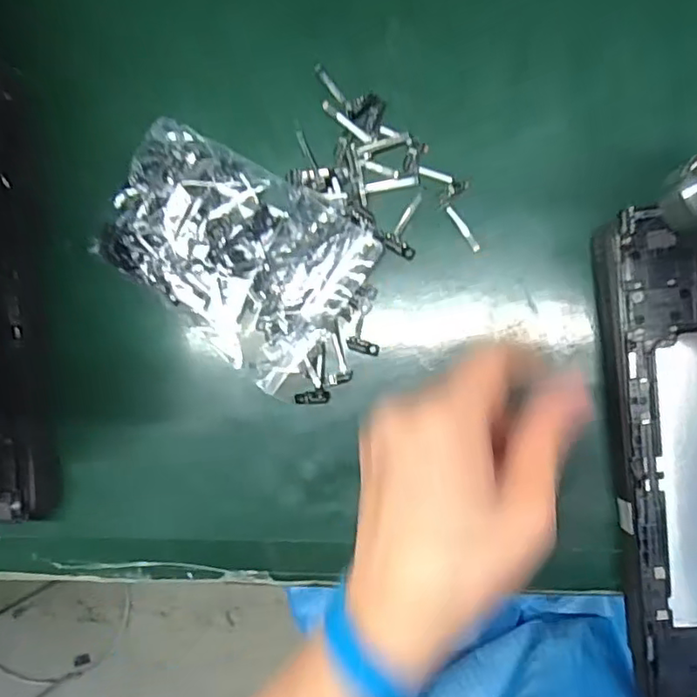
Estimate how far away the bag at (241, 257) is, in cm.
32.9
